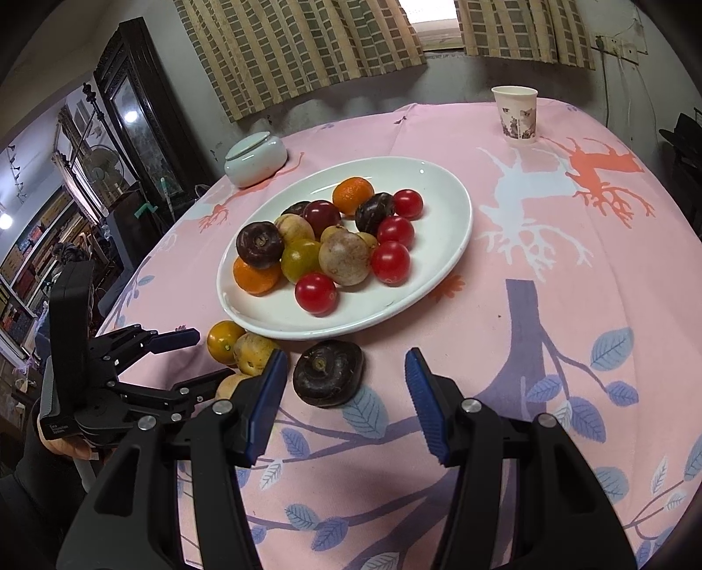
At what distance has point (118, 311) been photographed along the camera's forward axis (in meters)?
0.38

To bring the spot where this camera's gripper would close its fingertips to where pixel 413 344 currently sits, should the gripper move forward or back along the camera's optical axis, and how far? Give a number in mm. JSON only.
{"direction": "forward", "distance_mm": 47}

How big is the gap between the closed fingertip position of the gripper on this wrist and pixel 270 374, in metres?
0.04

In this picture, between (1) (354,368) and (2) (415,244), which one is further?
(2) (415,244)

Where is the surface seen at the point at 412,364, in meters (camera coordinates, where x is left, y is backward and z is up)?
(-0.028, -0.110, -0.033)

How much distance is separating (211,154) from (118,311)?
4.362 feet

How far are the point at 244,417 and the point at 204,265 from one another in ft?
1.09

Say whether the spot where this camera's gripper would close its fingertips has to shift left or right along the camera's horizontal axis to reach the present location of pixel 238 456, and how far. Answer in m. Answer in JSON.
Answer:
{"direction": "left", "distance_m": 0.032}

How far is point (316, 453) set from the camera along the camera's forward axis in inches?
5.79

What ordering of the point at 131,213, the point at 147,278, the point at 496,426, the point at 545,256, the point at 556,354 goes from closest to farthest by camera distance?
the point at 496,426, the point at 556,354, the point at 545,256, the point at 147,278, the point at 131,213

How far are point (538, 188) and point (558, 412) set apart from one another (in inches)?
9.03

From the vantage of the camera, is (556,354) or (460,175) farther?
(460,175)

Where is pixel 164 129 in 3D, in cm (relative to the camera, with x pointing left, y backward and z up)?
(97.9, -100.7, 84.1)

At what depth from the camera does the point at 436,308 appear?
18.8cm

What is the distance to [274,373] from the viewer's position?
0.329 ft

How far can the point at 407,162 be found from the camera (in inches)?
11.22

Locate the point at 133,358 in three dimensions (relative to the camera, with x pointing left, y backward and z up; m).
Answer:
(0.189, -0.176, -0.064)

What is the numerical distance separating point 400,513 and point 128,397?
0.18m

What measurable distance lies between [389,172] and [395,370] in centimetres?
23.3

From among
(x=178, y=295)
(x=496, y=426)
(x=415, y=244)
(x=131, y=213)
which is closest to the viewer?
(x=496, y=426)

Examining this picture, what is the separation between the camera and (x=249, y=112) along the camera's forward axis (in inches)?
40.60

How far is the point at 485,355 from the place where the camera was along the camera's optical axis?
0.15 m

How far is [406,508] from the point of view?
108mm

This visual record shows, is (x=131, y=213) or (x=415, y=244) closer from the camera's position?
(x=415, y=244)

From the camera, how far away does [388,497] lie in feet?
0.38

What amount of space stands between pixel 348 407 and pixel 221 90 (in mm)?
1381

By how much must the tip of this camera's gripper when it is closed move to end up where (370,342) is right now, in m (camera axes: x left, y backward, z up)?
(-0.015, -0.060, -0.003)
